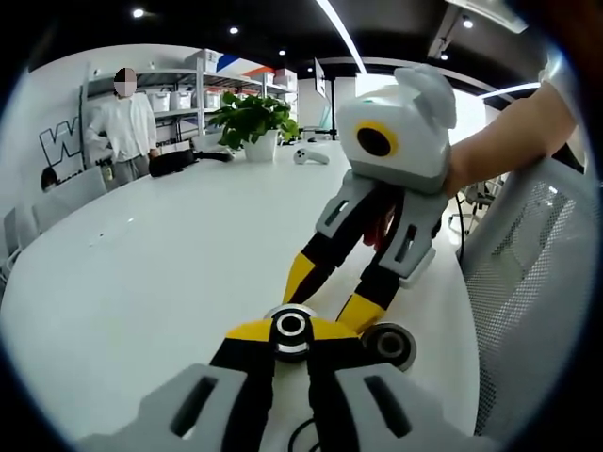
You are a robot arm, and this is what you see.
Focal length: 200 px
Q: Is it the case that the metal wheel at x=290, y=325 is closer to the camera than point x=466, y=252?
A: Yes
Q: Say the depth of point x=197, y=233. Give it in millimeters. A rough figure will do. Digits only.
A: 270
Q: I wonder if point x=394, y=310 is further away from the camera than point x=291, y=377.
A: Yes
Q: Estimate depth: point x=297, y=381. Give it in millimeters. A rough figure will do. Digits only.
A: 101
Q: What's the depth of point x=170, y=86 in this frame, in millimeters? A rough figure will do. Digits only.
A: 1771
